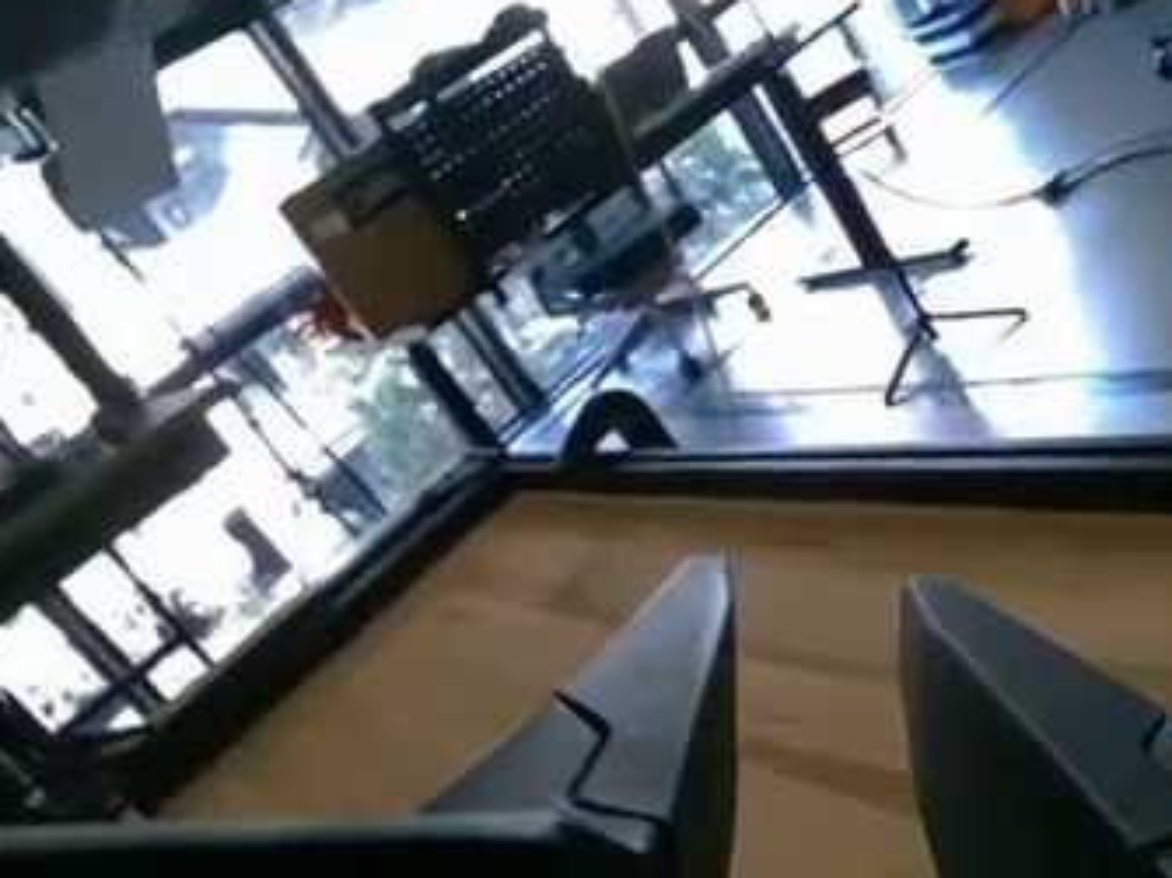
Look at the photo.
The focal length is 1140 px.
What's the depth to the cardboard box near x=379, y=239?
244.7 cm
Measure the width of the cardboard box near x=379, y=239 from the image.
28.8 cm
